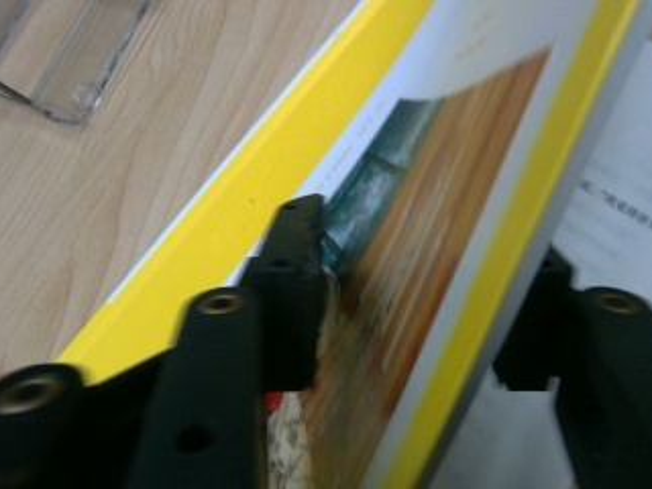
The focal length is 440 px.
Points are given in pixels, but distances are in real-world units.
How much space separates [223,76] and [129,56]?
63 mm

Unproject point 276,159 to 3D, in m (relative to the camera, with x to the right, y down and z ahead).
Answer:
(-0.018, -0.031, 0.162)

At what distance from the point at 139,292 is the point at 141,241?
0.030 m

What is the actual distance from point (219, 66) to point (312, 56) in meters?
0.047

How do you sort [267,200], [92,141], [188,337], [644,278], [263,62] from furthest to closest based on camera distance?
[92,141]
[263,62]
[267,200]
[644,278]
[188,337]

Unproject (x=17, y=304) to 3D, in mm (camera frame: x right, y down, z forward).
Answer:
(-136, 27, 207)

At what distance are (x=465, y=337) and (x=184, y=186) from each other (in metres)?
0.147

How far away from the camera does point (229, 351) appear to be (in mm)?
66

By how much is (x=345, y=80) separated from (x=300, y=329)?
4.47 inches

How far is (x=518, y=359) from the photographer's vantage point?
0.266 feet

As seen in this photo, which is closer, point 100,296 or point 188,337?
point 188,337

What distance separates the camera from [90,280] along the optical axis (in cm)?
19.6

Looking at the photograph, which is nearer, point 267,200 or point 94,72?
point 267,200

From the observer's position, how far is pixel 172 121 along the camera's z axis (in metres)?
0.206

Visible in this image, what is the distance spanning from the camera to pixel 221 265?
154 millimetres

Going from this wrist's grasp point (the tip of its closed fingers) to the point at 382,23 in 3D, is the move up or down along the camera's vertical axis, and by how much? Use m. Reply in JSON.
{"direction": "up", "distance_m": 0.082}

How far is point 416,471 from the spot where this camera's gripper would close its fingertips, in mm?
54

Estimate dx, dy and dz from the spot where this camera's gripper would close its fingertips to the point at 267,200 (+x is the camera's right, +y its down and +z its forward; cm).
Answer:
(-3.4, -1.1, 4.8)

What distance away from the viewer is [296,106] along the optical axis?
170 mm

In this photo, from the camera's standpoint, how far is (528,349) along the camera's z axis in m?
0.080

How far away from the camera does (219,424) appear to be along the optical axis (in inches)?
2.09

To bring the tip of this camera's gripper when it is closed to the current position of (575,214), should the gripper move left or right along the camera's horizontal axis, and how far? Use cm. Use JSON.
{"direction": "right", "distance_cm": 6.2}

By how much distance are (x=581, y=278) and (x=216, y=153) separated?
146mm

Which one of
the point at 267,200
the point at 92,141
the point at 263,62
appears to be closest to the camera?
the point at 267,200

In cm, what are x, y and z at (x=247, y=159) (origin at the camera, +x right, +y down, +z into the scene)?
(-2.8, -3.1, 16.6)

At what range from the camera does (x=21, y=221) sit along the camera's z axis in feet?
0.731

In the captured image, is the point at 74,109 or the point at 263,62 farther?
the point at 74,109
